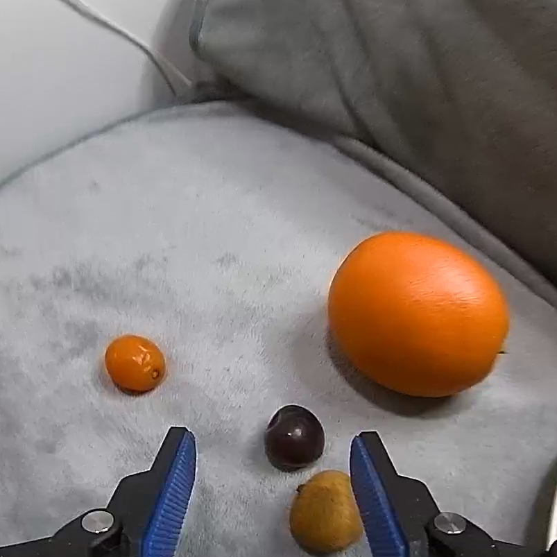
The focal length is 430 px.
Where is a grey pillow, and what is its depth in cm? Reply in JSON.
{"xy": [543, 68], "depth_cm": 14.4}
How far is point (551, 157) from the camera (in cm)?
16.9
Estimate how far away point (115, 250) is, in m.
0.237
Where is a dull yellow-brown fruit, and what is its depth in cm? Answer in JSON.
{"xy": [325, 511], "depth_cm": 13.0}
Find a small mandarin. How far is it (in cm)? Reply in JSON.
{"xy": [134, 363], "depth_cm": 17.5}
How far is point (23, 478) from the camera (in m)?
0.151
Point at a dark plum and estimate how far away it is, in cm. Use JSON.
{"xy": [295, 436], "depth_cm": 15.2}
